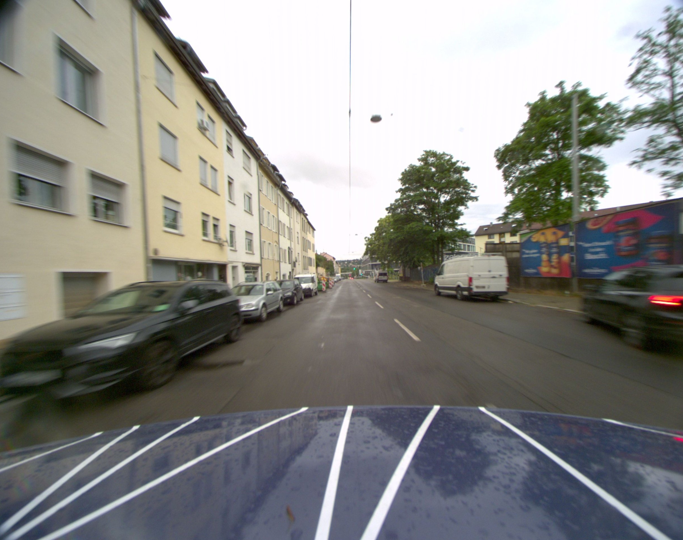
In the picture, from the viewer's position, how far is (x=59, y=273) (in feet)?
23.1

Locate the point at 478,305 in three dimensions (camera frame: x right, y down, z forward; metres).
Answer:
(7.04, 1.83, 12.81)

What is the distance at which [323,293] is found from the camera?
24.4 m

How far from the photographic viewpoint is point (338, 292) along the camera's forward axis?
83.0ft

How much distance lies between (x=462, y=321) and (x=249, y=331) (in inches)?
288

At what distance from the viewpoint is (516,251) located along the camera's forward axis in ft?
64.9

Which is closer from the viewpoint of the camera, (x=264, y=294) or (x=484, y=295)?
(x=264, y=294)

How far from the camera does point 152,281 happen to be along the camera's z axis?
34.2 ft

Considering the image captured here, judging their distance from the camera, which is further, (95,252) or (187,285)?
(187,285)

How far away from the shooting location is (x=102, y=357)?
130 inches

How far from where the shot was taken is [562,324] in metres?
7.73

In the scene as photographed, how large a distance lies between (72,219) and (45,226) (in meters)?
0.67

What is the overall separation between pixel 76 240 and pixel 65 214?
0.71m

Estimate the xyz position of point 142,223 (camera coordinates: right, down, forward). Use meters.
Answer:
(-7.49, -1.73, 10.03)

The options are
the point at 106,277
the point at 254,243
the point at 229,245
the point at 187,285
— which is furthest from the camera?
the point at 254,243

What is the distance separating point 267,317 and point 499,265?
36.5 feet

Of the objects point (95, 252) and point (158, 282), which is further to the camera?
point (158, 282)

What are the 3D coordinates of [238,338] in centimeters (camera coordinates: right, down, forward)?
(-266, 177, 670)

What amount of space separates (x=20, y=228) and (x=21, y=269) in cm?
96

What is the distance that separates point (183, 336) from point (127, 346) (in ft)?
3.05

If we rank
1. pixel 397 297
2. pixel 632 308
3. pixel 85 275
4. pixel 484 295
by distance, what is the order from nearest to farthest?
pixel 632 308, pixel 85 275, pixel 484 295, pixel 397 297

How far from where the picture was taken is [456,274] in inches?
546

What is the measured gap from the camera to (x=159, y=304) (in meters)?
5.66
